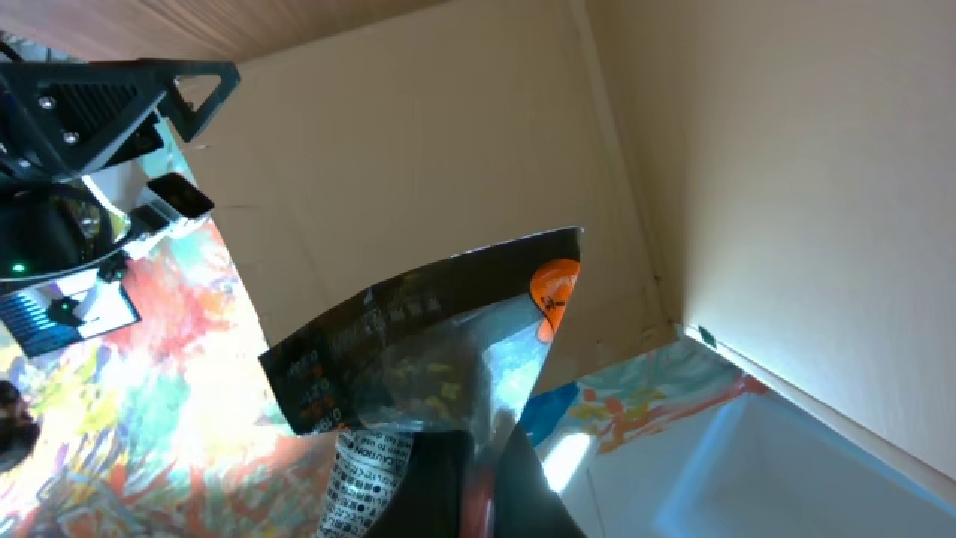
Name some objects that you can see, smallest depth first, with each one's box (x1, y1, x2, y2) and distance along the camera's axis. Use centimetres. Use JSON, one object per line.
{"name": "cardboard box", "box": [187, 0, 674, 389], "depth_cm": 86.5}
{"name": "colorful patterned cloth", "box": [0, 223, 335, 537], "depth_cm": 220.6}
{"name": "colorful patterned cloth", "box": [548, 338, 766, 454], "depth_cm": 286.1}

